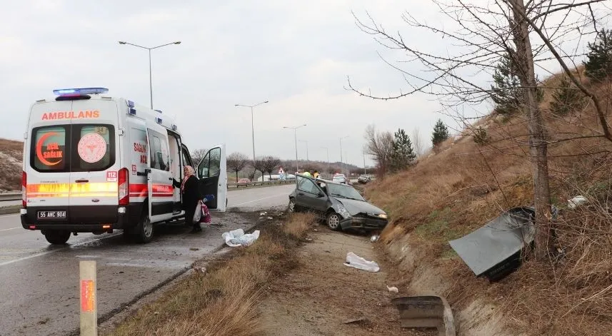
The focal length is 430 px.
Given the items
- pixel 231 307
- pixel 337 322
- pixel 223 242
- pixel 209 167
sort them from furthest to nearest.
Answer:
pixel 209 167 → pixel 223 242 → pixel 337 322 → pixel 231 307

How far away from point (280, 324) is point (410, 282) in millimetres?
3276

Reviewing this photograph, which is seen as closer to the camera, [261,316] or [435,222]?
[261,316]

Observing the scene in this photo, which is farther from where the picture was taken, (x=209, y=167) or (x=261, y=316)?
(x=209, y=167)

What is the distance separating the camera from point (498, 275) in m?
4.84

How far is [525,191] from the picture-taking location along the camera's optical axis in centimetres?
787

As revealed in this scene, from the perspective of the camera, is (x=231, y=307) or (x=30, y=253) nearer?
(x=231, y=307)

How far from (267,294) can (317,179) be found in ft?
29.9

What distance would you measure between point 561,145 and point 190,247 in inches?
265

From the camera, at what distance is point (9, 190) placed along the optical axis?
117 feet

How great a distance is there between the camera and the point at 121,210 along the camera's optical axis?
7.63 metres

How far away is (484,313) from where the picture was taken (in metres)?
4.57

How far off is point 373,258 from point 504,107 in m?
5.94

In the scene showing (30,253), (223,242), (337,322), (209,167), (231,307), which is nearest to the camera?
(231,307)

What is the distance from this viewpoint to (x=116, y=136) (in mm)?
7684

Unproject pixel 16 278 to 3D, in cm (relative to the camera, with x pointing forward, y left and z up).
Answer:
(576, 385, -147)

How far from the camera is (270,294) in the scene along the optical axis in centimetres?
543

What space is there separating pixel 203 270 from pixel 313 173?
23.2 meters

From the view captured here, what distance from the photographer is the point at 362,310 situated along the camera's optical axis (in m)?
5.58

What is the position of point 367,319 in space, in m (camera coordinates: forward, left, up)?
(5.20, -0.74, -1.81)

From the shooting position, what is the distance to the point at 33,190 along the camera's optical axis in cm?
773

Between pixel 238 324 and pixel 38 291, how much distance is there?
2.97 metres

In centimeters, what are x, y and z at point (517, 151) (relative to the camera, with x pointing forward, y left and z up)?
(471, -229, 18)
